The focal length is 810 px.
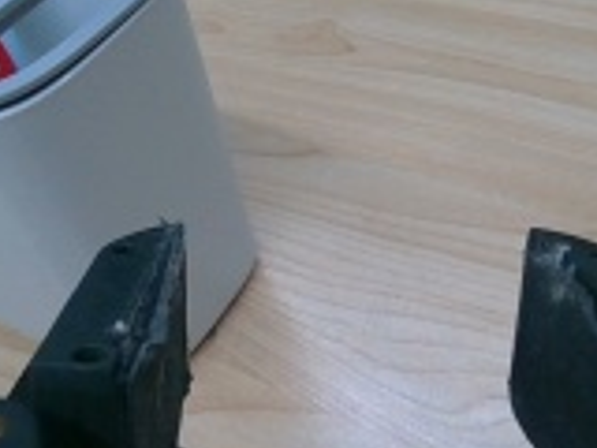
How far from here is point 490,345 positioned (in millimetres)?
236

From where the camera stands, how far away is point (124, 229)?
0.682ft

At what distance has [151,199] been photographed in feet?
0.70

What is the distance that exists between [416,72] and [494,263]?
0.10 meters

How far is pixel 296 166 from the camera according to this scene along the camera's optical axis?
306mm

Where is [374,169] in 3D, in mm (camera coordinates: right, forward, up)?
(28, 296, 19)

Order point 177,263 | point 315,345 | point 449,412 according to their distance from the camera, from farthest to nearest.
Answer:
1. point 315,345
2. point 449,412
3. point 177,263

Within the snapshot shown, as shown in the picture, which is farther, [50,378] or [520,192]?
[520,192]

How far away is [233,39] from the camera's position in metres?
0.37

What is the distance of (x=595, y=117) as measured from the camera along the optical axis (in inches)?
11.55

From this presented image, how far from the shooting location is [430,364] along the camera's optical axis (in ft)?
0.77

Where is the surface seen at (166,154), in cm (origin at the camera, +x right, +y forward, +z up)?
(-3.4, 21.1, 1.8)

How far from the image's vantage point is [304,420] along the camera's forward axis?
0.23 metres

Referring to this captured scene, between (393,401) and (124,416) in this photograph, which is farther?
(393,401)

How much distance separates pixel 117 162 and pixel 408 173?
0.12 meters

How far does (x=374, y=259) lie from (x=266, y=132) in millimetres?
82

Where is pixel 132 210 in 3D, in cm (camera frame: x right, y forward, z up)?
(-4.3, 20.8, 0.3)

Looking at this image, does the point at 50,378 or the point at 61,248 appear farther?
the point at 61,248

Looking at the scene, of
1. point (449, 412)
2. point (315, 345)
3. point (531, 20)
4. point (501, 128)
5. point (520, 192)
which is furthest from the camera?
point (531, 20)

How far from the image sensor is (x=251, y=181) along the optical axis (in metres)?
0.30

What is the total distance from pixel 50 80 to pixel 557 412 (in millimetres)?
128

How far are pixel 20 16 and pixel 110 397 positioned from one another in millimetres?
157

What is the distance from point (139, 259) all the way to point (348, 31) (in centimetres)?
28.1
